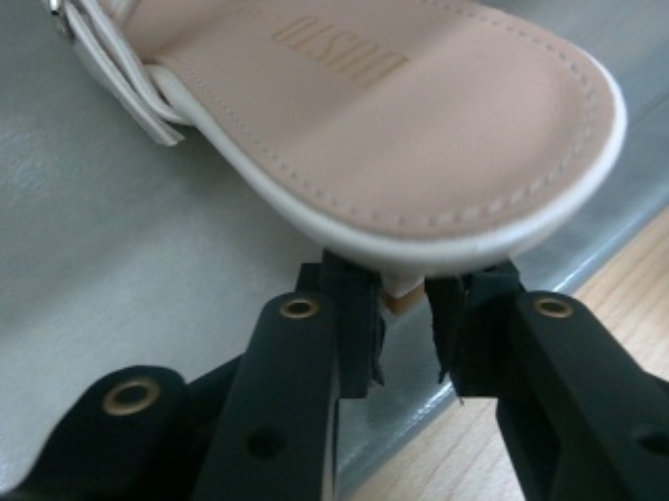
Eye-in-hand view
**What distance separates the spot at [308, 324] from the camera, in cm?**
About 7.4 centimeters

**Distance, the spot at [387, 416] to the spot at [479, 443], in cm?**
About 2.8 centimeters

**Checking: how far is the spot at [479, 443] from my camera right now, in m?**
About 0.132 meters

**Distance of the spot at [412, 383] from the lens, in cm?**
About 13.1 centimeters

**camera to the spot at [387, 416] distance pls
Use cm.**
About 13.6 centimeters

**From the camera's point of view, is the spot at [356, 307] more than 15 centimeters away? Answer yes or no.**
No

